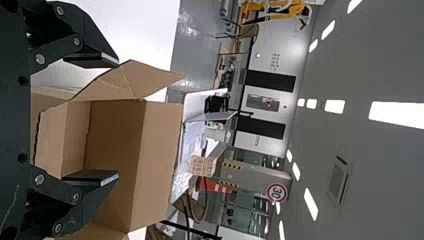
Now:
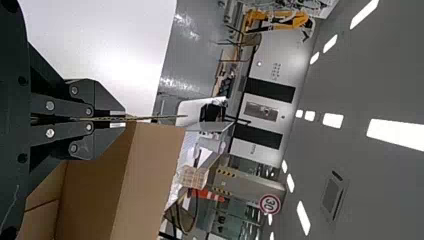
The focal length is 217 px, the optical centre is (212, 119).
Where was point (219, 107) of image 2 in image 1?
[222, 98]
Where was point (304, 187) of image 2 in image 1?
[309, 174]
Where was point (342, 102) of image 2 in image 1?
[342, 86]
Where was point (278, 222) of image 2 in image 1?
[286, 210]
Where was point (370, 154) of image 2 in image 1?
[373, 136]
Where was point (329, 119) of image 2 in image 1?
[331, 105]
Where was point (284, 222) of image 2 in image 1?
[292, 210]
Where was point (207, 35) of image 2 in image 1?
[205, 30]
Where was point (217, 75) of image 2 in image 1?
[217, 69]
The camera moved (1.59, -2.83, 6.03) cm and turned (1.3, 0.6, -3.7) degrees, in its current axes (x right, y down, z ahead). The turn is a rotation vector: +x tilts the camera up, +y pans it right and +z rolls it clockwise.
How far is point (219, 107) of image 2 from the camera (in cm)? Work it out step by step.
In image 1: (222, 98)
Lens distortion: small
With the camera's turn undone = (222, 98) rotated by (-1.3, -0.6, 3.7) degrees = (221, 104)
Parallax in y = 104 − 107 = -3 px, too small to triangulate
Depth by eye ≈ 159.9 cm
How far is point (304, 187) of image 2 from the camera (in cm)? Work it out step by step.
In image 1: (309, 174)
Lens distortion: small
With the camera's turn undone = (309, 174) rotated by (-1.3, -0.6, 3.7) degrees = (303, 185)
Parallax in y = 185 − 187 = -2 px, too small to triangulate
Depth by eye ≈ 574.8 cm
